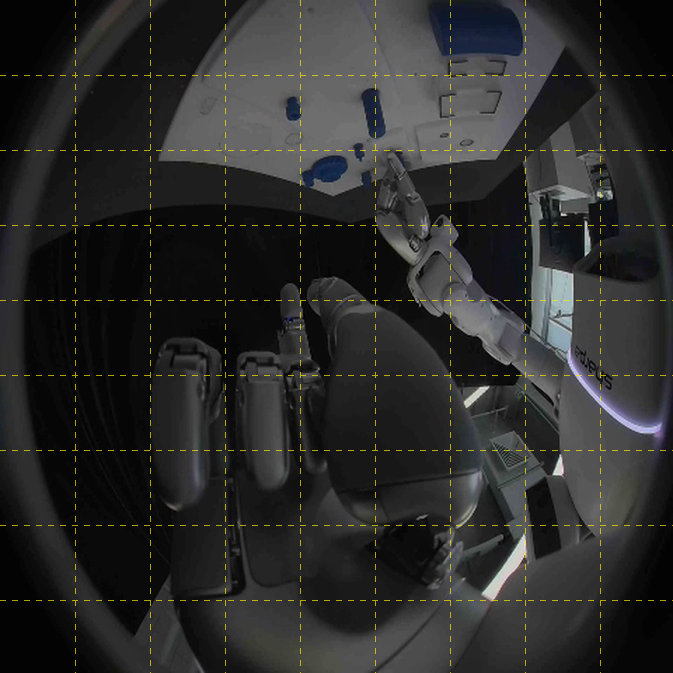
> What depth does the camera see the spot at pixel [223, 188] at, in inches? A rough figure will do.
10 inches
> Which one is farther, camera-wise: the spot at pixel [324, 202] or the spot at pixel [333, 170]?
the spot at pixel [324, 202]
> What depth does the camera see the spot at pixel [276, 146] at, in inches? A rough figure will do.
8 inches
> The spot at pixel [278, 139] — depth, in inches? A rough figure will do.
7 inches
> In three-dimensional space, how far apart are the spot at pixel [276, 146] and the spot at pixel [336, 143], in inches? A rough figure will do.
3 inches
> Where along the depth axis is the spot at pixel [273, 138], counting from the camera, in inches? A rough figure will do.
7 inches
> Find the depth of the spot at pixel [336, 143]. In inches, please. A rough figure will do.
8 inches
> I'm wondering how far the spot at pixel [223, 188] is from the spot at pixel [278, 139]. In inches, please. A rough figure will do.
6 inches
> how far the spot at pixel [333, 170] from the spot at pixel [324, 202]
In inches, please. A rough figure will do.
10 inches
